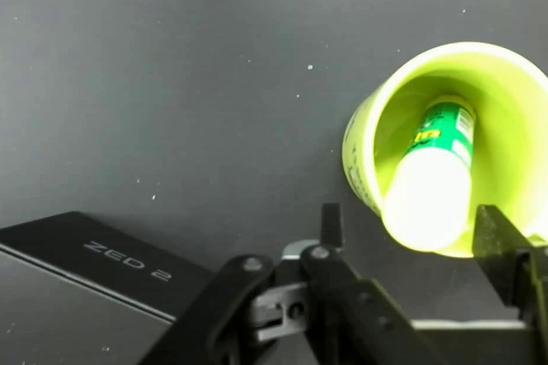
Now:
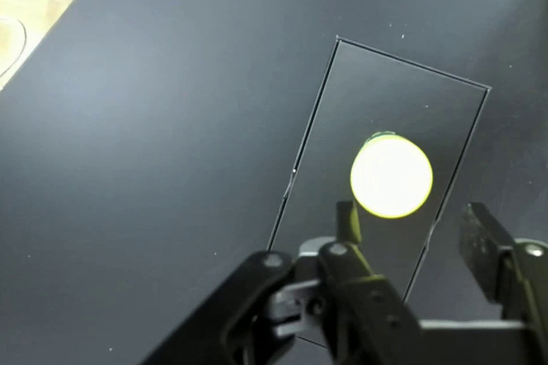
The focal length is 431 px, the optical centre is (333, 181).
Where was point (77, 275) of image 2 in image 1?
out of view
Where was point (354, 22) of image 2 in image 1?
[89, 171]
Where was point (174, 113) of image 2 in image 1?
out of view
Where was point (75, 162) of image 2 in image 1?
out of view
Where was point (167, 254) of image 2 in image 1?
out of view
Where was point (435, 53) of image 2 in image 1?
[195, 223]
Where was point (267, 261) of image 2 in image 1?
on the gripper
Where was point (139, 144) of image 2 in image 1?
out of view
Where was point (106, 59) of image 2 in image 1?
out of view
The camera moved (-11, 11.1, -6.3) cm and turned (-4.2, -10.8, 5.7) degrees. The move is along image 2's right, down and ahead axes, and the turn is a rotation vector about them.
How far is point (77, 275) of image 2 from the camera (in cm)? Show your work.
In image 1: out of view, so can't triangulate
Estimated depth ~ 39.5 cm
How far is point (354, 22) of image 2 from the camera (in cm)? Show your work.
In image 1: (89, 171)
Lens distortion: small
With the camera's turn undone = (89, 171) rotated by (4.2, 10.8, -5.7) degrees = (185, 160)
Parallax in x = 185 - 354 = -169 px
Pixels from centre = 185 - 333 = -148 px
Depth = (focal length * move right - pixels from centre * move ahead) / parallax = (431 * (-11) - (-148) * (-6.3)) / (-169) = (-4741 - 932.4) / (-169) = -5673.4 / (-169) = 33.6 cm
